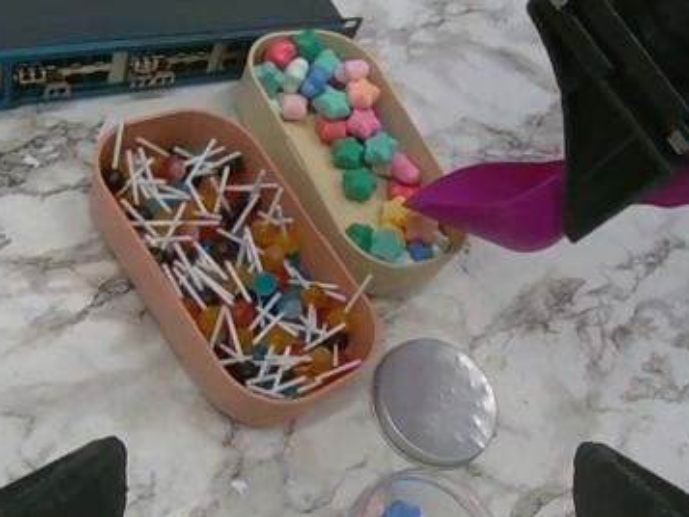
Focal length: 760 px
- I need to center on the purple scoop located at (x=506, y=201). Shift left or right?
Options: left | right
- right
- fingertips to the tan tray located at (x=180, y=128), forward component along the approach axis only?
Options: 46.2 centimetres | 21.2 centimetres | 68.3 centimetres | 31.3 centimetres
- 31.3 centimetres
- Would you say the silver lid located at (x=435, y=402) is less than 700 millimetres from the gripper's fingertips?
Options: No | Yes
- Yes
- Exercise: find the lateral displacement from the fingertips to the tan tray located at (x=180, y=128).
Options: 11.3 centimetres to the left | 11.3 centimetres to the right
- 11.3 centimetres to the left
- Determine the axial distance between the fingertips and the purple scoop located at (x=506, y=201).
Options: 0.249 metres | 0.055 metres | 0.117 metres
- 0.249 metres
